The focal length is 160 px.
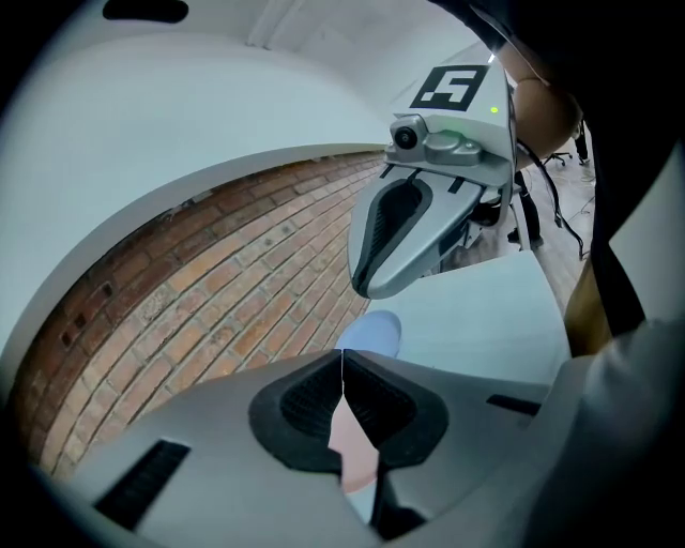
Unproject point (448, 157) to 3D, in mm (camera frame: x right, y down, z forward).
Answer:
(73, -78, 85)

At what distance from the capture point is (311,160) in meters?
0.769

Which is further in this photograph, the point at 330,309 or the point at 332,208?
the point at 332,208

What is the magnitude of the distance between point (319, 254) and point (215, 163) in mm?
460

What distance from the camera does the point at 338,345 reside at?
1.844ft

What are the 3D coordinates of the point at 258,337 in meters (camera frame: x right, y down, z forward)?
(-0.237, 0.188, 0.418)

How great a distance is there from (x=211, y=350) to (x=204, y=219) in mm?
372

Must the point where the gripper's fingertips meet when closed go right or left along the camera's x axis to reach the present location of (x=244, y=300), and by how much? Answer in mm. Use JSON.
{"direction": "left", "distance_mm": 285}

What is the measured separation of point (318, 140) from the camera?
614 millimetres

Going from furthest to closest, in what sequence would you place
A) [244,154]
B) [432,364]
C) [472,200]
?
[244,154]
[432,364]
[472,200]

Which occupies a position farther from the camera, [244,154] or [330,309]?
[330,309]

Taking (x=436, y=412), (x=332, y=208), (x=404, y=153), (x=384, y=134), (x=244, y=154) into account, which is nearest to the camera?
(x=436, y=412)

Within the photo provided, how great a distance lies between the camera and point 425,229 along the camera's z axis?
0.296 ft

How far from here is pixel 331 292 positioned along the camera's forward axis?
0.631 meters

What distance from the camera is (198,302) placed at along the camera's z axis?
341 millimetres

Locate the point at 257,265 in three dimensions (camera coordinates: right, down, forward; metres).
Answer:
(-0.260, -0.019, 0.471)

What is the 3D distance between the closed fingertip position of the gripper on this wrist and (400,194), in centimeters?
12.4

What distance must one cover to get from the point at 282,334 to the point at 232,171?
1.720 ft

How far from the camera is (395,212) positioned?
5.11 inches

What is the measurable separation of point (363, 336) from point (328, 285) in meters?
0.235

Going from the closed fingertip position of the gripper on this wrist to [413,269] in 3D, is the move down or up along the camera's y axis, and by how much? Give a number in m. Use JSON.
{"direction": "up", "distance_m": 0.055}

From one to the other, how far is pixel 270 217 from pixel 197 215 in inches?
9.46

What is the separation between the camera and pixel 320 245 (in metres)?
0.659

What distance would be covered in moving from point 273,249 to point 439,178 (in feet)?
1.701

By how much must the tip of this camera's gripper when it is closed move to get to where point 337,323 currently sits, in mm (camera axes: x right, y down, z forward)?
(-22, 146, 500)

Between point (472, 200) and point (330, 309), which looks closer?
point (472, 200)

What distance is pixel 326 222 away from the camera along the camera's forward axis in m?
0.719
